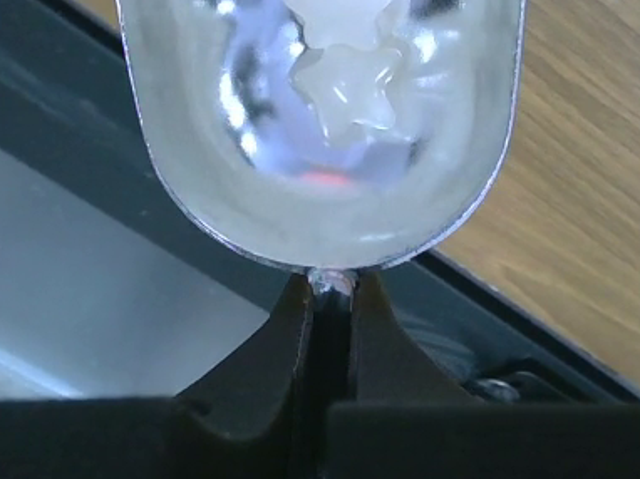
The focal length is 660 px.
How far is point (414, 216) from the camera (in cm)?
10.7
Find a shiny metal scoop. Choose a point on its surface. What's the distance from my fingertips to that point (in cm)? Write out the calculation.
Where the fingertips would meet: pixel (341, 281), depth ≈ 14.9 cm
Shiny metal scoop: pixel (324, 86), depth ≈ 9.9 cm
Ahead = object depth - fingertip depth = 9.9 - 14.9 = -5.0 cm
Right of the fingertips ≈ -0.1 cm
Down from the fingertips ≈ -3.6 cm
Straight-line distance = √(ahead² + right² + down²) = √((-5.0)² + (-0.1)² + (-3.6)²) = 6.2 cm
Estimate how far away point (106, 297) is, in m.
0.471
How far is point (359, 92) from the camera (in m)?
0.099
